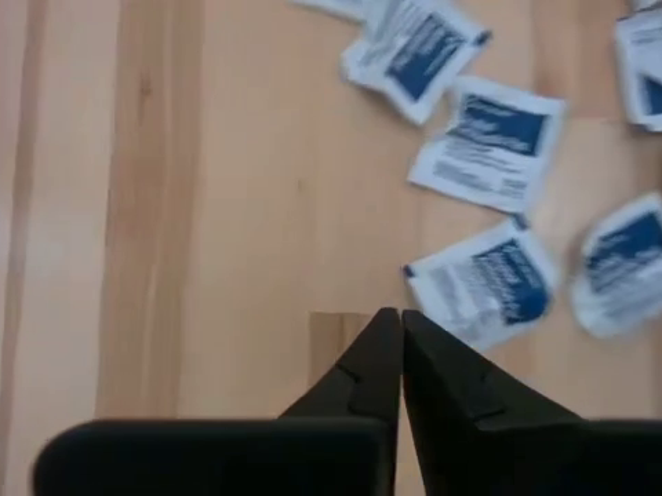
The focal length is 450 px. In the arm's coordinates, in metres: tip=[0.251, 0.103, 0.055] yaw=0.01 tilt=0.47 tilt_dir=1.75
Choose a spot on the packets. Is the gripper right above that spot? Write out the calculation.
Packets: pixel (484, 135)
Spot straight below the gripper: (400, 313)
Offset right in the picture ~ 0.034 m
Offset up in the picture ~ 0.071 m
Picture right, in the arm's axes = (cos(yaw), sin(yaw)) = (cos(0.01), sin(0.01)) = (1.000, 0.010)
Picture up, in the arm's axes = (-sin(yaw), cos(yaw)) = (-0.010, 1.000)
Move = offset right * picture right + offset up * picture up = 0.034 * (1.000, 0.010) + 0.071 * (-0.010, 1.000) = (0.033, 0.071) m
New position = tip + move = (0.251, 0.103) + (0.033, 0.071) = (0.284, 0.174) m
Length of the move = sqrt(0.033**2 + 0.071**2) = 0.078 m
Lined up (within 0.02 m)? 0.078 >= 0.02, so no
